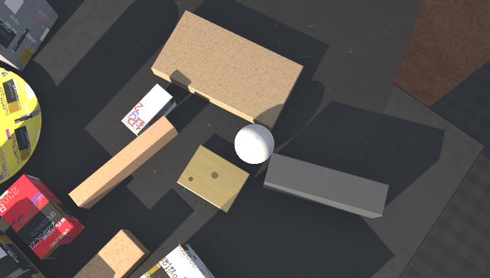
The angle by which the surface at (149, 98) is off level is 0 deg.
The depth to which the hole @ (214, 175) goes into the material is 0.3 centimetres.
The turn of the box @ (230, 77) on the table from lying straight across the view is 27 deg.
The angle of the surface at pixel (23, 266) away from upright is 20 deg.
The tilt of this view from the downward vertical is 13 deg.
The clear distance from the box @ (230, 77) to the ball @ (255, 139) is 0.4 centimetres.
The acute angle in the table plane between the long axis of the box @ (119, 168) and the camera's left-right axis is 42 deg.
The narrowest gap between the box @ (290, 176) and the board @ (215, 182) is 1.7 centimetres.
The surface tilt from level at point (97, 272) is 0 deg.
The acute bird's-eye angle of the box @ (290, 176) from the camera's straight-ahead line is 73 deg.
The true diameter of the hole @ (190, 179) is 0.5 centimetres.
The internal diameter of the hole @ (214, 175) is 0.8 centimetres.
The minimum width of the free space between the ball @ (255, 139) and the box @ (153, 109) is 8.1 centimetres.
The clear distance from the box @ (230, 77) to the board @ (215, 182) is 5.0 centimetres.
